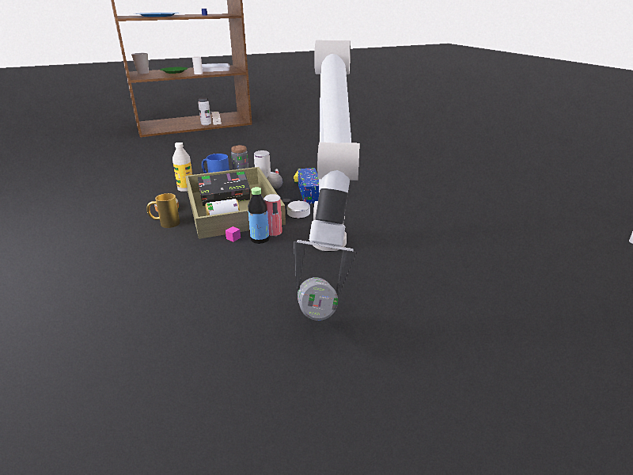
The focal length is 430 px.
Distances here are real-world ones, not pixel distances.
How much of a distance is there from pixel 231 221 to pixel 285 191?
0.384 meters

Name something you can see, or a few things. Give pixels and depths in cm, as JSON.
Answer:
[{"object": "jar", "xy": [239, 157], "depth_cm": 182.7}, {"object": "block", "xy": [233, 233], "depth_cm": 140.1}, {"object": "mug", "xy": [165, 210], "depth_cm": 146.9}, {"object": "can", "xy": [263, 161], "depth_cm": 181.0}]

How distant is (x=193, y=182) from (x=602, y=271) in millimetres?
1450

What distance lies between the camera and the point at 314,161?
2089mm

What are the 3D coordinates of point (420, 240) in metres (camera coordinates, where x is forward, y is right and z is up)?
(1.420, 0.343, -0.009)

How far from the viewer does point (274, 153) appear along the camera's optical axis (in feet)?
7.162

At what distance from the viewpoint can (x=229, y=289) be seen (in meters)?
1.190

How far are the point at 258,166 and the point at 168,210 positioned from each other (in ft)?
1.581

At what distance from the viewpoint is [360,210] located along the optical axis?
5.308ft

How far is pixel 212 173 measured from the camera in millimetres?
1748

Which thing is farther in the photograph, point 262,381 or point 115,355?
point 115,355

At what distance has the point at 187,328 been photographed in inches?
41.35

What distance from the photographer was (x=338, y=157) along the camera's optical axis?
96.9cm

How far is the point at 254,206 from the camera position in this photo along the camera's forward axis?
52.89 inches

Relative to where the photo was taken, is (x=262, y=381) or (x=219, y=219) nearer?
(x=262, y=381)

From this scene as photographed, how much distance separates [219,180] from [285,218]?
1.111ft

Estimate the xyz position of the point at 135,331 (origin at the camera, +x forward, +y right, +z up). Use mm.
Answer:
(1044, -437, -227)

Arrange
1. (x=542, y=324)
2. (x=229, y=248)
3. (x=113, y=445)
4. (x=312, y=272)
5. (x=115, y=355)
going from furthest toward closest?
1. (x=229, y=248)
2. (x=312, y=272)
3. (x=542, y=324)
4. (x=115, y=355)
5. (x=113, y=445)
